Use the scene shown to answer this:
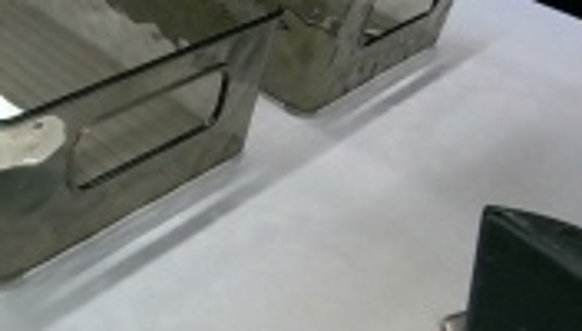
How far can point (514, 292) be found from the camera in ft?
0.299

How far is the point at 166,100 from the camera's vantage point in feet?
1.208

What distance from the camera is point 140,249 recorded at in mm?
286

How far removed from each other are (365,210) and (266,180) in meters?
0.047

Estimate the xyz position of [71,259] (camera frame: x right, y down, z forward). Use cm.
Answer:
(-8.6, 3.7, 27.2)

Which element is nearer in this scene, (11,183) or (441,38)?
(11,183)

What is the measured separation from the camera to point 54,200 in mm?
249

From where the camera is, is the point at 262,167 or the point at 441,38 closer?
the point at 262,167

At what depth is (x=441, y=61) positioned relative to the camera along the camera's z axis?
1.573 ft

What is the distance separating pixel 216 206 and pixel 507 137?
0.184 meters

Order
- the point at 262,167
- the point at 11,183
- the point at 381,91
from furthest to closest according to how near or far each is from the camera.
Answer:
the point at 381,91, the point at 262,167, the point at 11,183

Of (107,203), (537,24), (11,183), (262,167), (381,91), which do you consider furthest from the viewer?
(537,24)

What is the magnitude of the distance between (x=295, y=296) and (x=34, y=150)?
0.120 m

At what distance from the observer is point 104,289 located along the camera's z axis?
0.265 metres

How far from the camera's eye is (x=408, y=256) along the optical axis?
0.323 metres

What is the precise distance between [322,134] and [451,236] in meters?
0.085

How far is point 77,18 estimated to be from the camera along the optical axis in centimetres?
39.7

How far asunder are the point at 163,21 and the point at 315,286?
0.507 ft

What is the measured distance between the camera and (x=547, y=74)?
496 millimetres

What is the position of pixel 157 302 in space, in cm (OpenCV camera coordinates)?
(-5.1, 5.2, 26.7)

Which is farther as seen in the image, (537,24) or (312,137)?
(537,24)

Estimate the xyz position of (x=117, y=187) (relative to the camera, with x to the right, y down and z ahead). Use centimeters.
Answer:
(-6.9, 0.8, 27.8)

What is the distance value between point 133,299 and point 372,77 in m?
0.224
